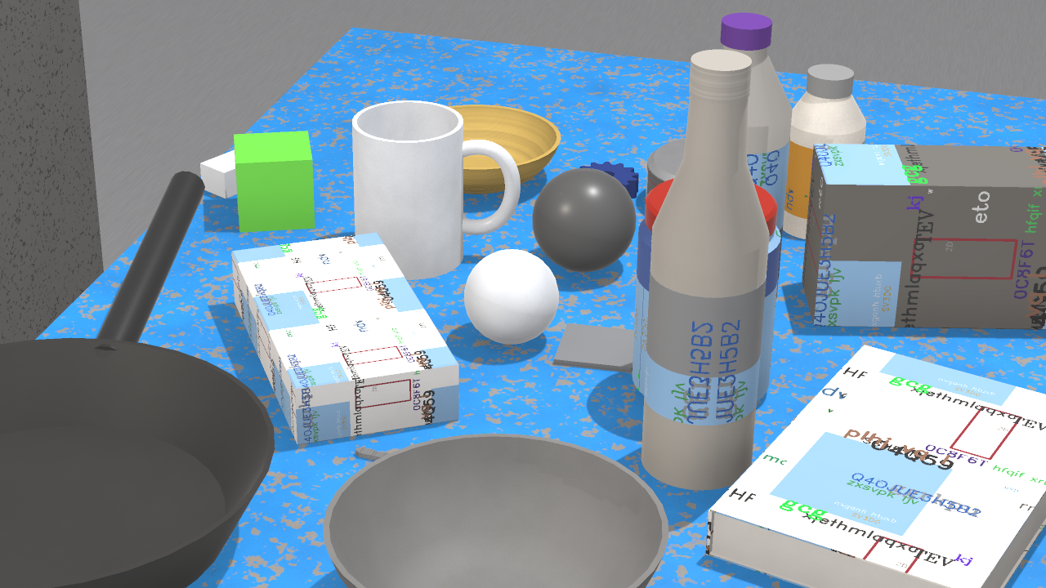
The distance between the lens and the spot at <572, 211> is 1.25 m.
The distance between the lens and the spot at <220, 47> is 3.37 m.
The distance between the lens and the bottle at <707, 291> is 1.01 m.
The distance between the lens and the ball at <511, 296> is 1.17 m.
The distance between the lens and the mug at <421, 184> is 1.25 m.
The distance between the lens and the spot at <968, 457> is 1.04 m.
